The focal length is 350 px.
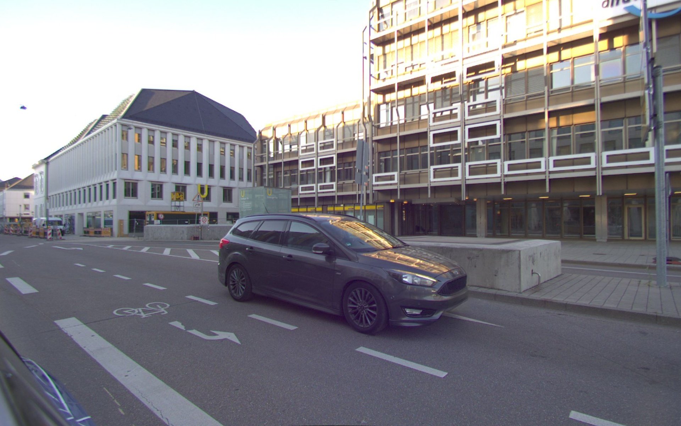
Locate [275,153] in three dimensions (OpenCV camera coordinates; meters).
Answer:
(-6.80, -6.43, 40.05)

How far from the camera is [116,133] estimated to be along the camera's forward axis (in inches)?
1634

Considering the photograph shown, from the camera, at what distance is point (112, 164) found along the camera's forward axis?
41.9 metres

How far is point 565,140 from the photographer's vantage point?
2572cm

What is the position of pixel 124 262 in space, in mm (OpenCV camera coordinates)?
(-7266, 1686, 12203)

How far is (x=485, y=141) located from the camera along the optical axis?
24619 mm

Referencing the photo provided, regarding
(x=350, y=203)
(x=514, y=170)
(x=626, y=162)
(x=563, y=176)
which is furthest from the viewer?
(x=350, y=203)

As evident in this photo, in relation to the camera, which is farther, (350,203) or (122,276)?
(350,203)

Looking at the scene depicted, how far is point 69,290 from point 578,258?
1584 cm

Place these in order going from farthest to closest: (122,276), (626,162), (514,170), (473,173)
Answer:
(473,173)
(514,170)
(626,162)
(122,276)

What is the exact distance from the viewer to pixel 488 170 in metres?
24.4

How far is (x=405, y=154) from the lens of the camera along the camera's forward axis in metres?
28.3

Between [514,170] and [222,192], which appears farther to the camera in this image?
[222,192]

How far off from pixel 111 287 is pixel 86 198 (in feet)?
167

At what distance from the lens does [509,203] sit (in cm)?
2975

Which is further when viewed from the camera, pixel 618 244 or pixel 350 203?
pixel 350 203

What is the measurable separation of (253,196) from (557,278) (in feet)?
76.8

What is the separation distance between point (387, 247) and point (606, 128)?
22316mm

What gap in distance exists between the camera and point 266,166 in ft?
133

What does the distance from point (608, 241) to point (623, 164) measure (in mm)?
5929

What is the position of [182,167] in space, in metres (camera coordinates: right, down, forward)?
(-19.84, -5.58, 46.05)

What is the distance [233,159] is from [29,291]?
4637 centimetres

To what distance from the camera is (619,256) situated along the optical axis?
15.0 meters
